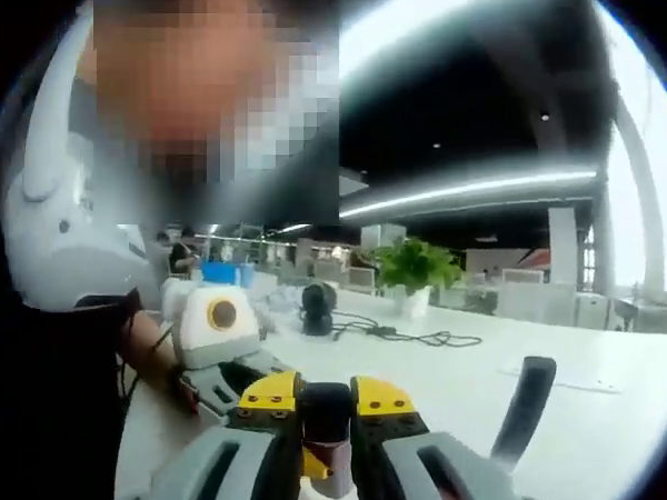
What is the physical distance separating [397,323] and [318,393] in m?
0.736

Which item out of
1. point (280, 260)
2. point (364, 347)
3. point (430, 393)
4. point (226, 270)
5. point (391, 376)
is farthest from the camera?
point (280, 260)

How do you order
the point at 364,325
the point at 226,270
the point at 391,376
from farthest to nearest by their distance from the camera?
the point at 226,270 → the point at 364,325 → the point at 391,376

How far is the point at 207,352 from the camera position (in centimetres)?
15.1

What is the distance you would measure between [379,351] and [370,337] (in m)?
0.110

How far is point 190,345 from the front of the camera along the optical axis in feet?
0.461

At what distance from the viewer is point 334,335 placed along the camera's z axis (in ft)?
1.943

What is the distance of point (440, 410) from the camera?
239 mm

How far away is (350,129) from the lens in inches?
108.73

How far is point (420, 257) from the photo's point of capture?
2.656ft

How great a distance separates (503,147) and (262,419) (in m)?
3.455

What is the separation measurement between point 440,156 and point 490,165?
803mm

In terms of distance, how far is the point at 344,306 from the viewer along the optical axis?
106.7cm

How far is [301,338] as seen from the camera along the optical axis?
55.9cm

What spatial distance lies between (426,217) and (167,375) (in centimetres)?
534.1

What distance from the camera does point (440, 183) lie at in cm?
368.5

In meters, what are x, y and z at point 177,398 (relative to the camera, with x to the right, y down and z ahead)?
(-0.203, 0.187, 0.207)

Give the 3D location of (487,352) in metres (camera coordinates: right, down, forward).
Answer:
(0.368, 0.241, 0.434)

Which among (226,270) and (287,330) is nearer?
(287,330)

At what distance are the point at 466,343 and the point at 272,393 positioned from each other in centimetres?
61.0

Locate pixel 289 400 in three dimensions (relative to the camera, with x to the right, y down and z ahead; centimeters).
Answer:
(-1.7, 5.6, 7.4)

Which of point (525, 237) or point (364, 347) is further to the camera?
point (525, 237)

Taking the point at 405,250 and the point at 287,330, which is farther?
the point at 405,250
